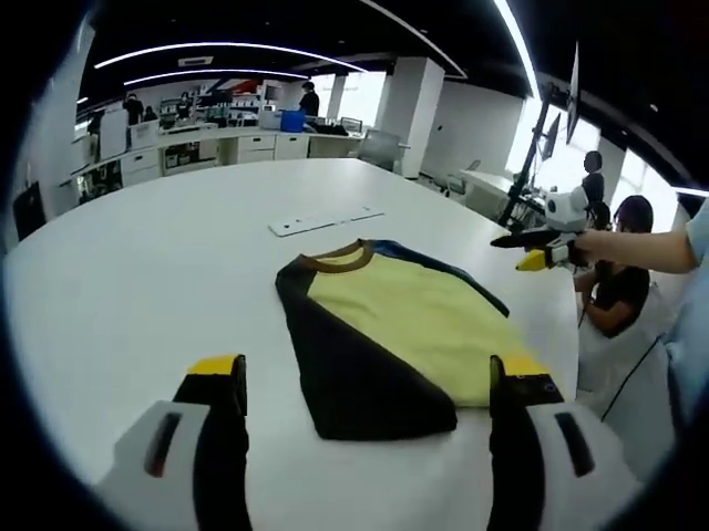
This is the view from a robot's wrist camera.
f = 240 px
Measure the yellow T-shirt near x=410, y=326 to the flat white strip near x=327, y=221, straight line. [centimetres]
30.3 cm
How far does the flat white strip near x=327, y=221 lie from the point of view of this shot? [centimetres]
49.6 cm
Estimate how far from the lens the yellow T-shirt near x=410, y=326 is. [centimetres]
28.7 cm
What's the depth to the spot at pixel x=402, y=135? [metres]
3.683 m
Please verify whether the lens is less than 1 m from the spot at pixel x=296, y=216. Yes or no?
yes
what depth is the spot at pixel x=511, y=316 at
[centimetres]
35.0 cm
